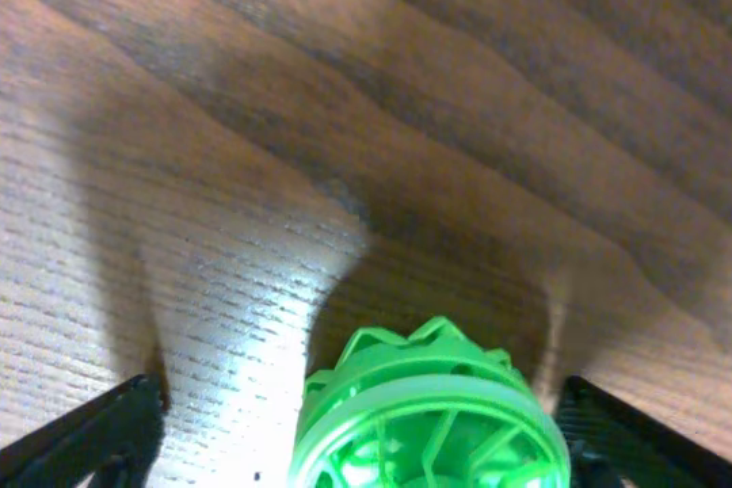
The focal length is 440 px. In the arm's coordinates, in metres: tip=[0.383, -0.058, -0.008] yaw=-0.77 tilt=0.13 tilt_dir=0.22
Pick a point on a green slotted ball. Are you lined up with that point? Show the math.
Green slotted ball: pixel (430, 415)
Where the gripper would land: (346, 400)
Offset right in the picture ≈ 0.013 m
Offset up in the picture ≈ 0.013 m (measured parallel to the ground, though from here the point appears below the landing spot)
Picture right, in the arm's axes = (cos(yaw), sin(yaw)) = (cos(-0.77), sin(-0.77)) = (0.718, -0.696)
Picture up, in the arm's axes = (-sin(yaw), cos(yaw)) = (0.696, 0.718)
Move = offset right × picture right + offset up × picture up = 0.013 × (0.718, -0.696) + 0.013 × (0.696, 0.718) = (0.018, 0.000) m
Goal = tip + move = (0.383, -0.058) + (0.018, 0.000) = (0.401, -0.058) m
Length of the move = √(0.018² + 0.000²) = 0.018 m
Lined up (within 0.02 m)? 0.018 < 0.02, so yes
